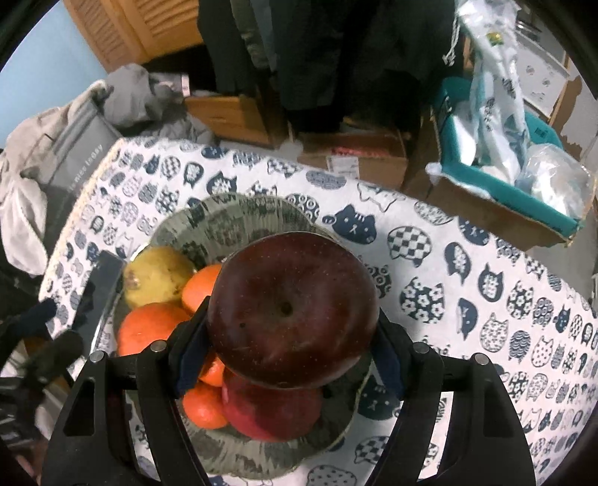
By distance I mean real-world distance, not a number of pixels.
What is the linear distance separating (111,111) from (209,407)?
0.744 m

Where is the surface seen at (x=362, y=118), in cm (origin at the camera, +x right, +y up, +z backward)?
(21.5, 36.1, -58.1)

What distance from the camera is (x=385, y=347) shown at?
76 millimetres

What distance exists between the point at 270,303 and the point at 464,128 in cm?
43.8

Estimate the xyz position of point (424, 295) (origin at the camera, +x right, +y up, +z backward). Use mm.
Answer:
(106, -42, -156)

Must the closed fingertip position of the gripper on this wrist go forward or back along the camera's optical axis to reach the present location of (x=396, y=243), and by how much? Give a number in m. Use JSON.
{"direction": "forward", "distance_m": 0.054}

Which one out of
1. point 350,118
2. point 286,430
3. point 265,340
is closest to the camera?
point 265,340

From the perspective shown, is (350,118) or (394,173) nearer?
(394,173)

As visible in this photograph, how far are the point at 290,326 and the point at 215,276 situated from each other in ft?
0.356

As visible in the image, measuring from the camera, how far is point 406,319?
0.495 feet

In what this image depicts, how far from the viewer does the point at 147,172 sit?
0.977 feet

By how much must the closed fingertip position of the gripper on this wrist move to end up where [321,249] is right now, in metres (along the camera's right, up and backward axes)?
(0.011, 0.034, 0.045)

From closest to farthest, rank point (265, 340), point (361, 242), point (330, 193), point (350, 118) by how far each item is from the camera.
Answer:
1. point (265, 340)
2. point (361, 242)
3. point (330, 193)
4. point (350, 118)

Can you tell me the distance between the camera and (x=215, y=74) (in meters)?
0.397

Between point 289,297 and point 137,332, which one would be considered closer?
point 289,297

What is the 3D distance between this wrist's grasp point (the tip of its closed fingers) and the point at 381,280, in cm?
8.2

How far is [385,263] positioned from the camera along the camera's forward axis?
17.7 centimetres

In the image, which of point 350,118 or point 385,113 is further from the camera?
point 350,118

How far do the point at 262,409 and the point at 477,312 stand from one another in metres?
0.193

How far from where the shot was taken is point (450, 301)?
5.79 inches

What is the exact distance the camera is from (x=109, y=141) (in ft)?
1.213

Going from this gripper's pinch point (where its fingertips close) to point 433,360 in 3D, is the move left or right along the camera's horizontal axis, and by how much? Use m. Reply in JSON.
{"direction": "right", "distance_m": 0.049}

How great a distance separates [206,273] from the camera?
16.5 cm

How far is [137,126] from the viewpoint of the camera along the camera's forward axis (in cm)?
53.5

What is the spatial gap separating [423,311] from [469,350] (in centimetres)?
7.3

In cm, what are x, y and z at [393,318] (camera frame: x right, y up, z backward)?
(7.8, -5.7, -15.3)

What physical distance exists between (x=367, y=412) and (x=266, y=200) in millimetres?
213
